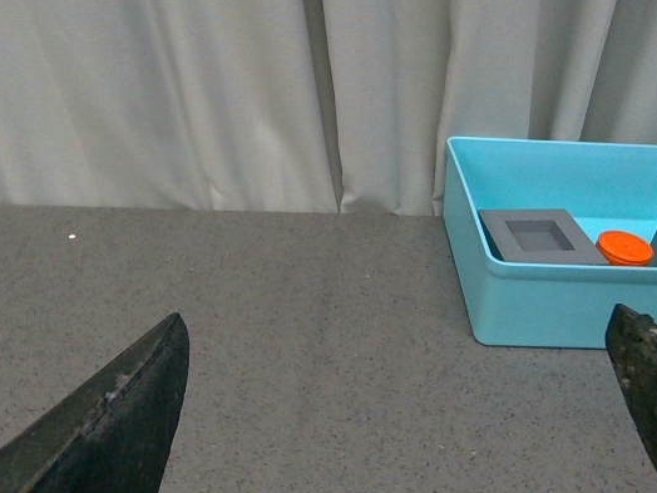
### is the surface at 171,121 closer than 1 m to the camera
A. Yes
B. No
A. Yes

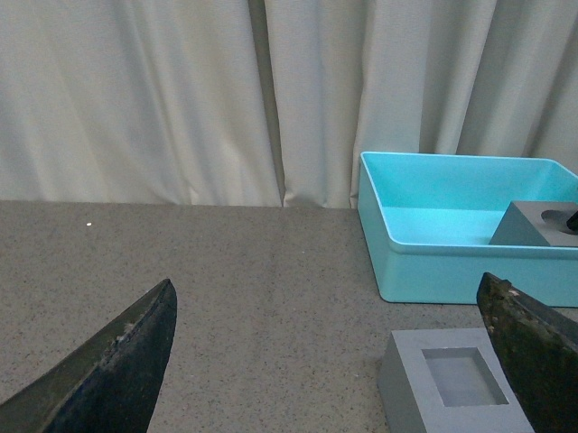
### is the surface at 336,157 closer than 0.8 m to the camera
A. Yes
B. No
A. Yes

